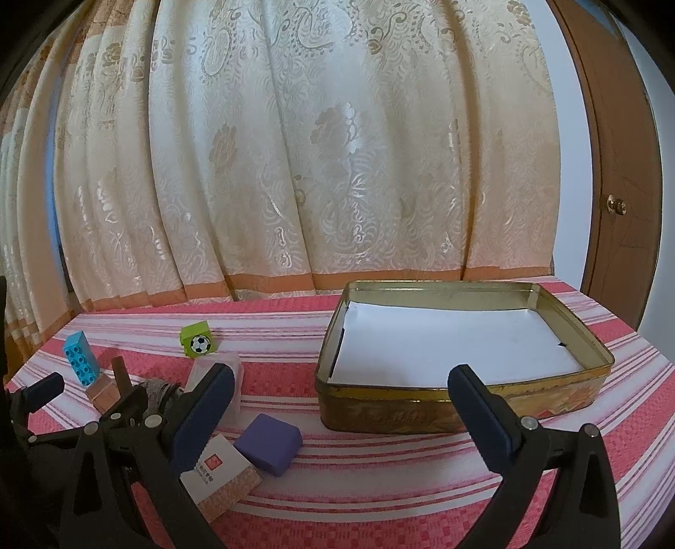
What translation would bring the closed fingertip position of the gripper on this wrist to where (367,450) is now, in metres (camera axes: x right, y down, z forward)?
(0.020, 0.085, 0.041)

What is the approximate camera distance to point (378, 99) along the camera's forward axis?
0.996ft

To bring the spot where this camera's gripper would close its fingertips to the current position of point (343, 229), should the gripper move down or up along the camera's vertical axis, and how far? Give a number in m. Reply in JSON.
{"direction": "up", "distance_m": 0.132}

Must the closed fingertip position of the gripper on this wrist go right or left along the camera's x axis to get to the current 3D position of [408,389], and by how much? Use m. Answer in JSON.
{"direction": "right", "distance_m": 0.045}

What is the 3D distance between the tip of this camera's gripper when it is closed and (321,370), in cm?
6.9

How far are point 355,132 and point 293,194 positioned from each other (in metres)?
0.133

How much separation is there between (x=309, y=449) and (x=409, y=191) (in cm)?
38.4

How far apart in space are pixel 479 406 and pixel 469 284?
0.286m

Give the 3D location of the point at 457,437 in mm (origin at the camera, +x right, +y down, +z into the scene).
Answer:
(94, 117, 168)

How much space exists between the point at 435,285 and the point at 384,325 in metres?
0.090

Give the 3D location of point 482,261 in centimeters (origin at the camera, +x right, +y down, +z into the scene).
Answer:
(26.3, -5.4, 42.7)

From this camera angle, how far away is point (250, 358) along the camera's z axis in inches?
11.21

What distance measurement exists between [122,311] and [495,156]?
780 millimetres

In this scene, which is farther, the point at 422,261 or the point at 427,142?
the point at 422,261

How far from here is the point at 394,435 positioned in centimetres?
18.1

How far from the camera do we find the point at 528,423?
5.9 cm

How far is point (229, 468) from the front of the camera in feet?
0.427

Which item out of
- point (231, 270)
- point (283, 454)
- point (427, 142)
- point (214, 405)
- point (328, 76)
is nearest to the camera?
point (214, 405)

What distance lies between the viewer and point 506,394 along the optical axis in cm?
15.0

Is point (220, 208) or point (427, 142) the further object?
point (220, 208)

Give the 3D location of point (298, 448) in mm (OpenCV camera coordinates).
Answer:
(-31, 120, 169)

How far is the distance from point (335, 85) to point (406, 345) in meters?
0.371

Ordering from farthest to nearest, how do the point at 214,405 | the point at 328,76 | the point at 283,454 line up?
the point at 328,76
the point at 283,454
the point at 214,405

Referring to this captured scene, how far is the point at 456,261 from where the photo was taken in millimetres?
426

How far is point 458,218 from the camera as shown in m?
0.388

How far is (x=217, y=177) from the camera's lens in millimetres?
373
